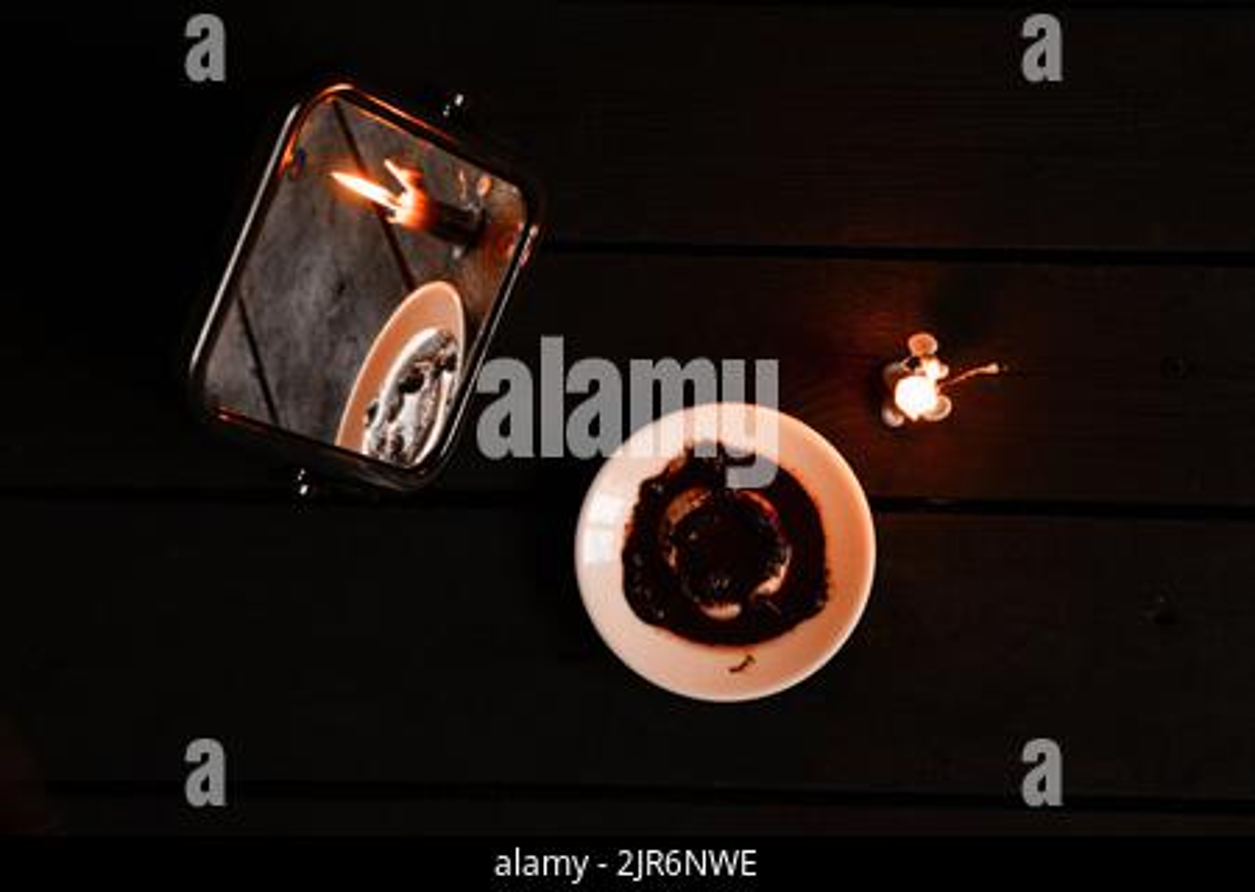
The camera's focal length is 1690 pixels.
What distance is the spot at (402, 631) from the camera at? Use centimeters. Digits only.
109.2
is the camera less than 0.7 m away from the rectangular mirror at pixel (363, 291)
no
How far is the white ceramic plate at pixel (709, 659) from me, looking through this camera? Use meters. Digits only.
1.061
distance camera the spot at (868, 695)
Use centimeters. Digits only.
109.0
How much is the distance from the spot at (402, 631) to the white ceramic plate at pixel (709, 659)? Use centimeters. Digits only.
20.0
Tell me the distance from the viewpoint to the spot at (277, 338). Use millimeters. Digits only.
934
